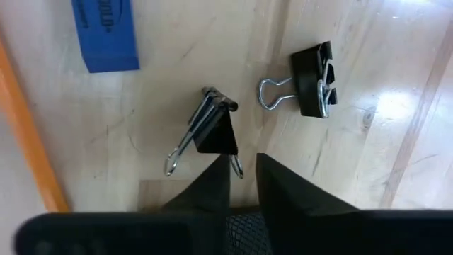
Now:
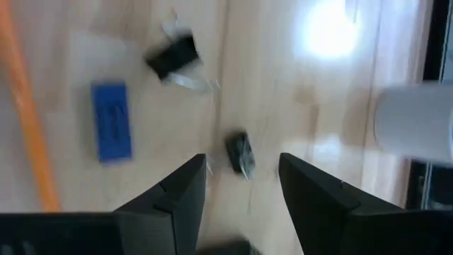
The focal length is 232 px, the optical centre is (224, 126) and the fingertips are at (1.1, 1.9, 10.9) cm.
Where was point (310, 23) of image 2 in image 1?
out of view
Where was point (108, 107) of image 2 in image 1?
out of view
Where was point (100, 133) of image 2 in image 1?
[82, 17]
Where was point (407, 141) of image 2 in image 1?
out of view
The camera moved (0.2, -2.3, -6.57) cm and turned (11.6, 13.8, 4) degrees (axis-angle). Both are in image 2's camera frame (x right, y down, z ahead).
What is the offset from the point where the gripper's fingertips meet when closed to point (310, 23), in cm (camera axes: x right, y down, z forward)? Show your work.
Match in image 1: out of view, so can't triangulate
Depth by eye: about 22.7 cm
Right of the camera = (x - centre x) * depth / focal length = (310 - 224) * 22.7 / 232 = 8.4 cm
Down from the camera = (y - centre y) * depth / focal length = (23 - 126) * 22.7 / 232 = -10.1 cm
Offset = (right, down, depth) - fingertips = (8.4, -10.1, 22.7) - (1.1, 1.9, 10.9) = (7.3, -12.0, 11.8) cm
Between the fingers? no
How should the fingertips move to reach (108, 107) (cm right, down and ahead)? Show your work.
Match in image 1: out of view, so can't triangulate
Depth by eye: about 14.2 cm
Right of the camera = (x - centre x) * depth / focal length = (108 - 224) * 14.2 / 232 = -7.1 cm
Down from the camera = (y - centre y) * depth / focal length = (107 - 126) * 14.2 / 232 = -1.2 cm
Offset = (right, down, depth) - fingertips = (-7.1, -1.2, 14.2) - (1.1, 1.9, 10.9) = (-8.2, -3.1, 3.3) cm
Between the fingers? no
